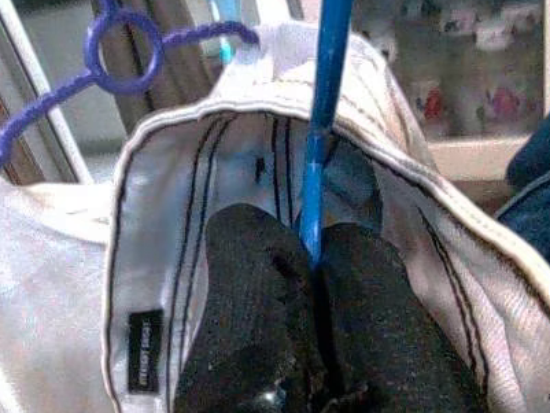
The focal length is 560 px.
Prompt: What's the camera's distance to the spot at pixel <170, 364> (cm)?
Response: 15.1

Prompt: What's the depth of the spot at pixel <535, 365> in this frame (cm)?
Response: 8.3

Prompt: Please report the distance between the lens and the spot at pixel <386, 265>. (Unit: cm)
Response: 7.6

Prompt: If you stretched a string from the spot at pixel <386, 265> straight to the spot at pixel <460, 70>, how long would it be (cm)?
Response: 82.6

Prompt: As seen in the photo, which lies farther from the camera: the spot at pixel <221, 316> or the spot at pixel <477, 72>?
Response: spot at pixel <477, 72>

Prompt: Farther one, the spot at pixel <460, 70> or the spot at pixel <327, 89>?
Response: spot at pixel <460, 70>

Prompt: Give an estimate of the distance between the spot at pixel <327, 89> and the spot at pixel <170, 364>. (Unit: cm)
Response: 9.8

